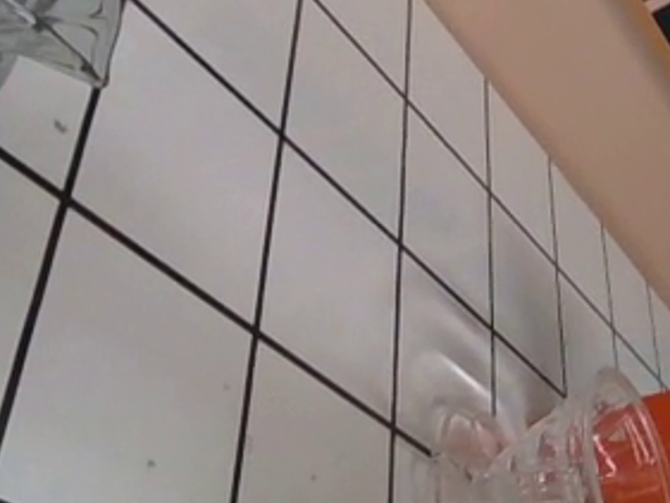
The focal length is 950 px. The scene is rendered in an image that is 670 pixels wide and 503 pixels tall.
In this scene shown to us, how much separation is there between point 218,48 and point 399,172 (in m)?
0.146

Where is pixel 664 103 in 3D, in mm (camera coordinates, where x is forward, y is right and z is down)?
(687, 232, -105)

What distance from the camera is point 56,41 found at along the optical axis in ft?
0.609

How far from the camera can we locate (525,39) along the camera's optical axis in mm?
640

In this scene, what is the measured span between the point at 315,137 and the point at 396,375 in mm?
118

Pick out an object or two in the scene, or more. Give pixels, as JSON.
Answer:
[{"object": "clear cup", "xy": [551, 497]}]

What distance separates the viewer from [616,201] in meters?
0.782

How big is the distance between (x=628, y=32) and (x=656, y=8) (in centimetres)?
2.4

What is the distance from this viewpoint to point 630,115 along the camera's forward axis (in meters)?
0.698

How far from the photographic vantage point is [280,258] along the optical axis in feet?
1.294

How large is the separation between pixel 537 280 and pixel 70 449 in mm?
420

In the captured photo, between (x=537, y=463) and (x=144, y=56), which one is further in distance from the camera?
(x=537, y=463)

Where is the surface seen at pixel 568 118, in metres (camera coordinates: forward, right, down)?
(0.702, 0.169, -0.097)

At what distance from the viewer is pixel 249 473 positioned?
1.119 ft

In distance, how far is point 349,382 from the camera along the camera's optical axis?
1.355 feet

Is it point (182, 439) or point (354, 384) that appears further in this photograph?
point (354, 384)

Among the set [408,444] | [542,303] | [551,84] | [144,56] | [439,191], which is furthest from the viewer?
[551,84]

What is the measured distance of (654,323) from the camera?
2.778 feet
